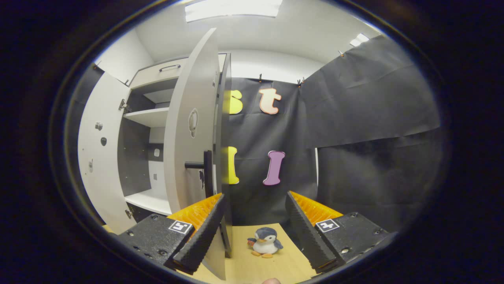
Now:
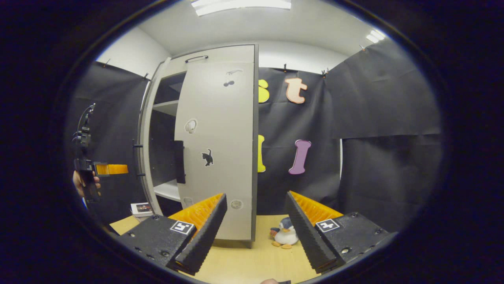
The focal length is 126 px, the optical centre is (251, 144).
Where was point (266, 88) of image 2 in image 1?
[239, 99]
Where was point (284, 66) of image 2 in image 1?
[259, 76]
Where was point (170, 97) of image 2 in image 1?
[143, 106]
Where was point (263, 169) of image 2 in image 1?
[236, 181]
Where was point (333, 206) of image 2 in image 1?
hidden
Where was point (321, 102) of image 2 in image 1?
[295, 112]
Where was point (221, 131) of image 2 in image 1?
hidden
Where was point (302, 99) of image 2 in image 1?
[276, 110]
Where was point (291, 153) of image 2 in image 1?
[264, 164]
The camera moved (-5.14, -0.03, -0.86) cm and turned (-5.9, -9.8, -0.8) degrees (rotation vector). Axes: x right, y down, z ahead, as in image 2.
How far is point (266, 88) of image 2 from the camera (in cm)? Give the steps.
In image 1: (239, 99)
Lens distortion: too large to triangulate
Estimated depth: about 98.5 cm
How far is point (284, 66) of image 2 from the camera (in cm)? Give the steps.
In image 1: (259, 76)
Lens distortion: too large to triangulate
Estimated depth: about 99.8 cm
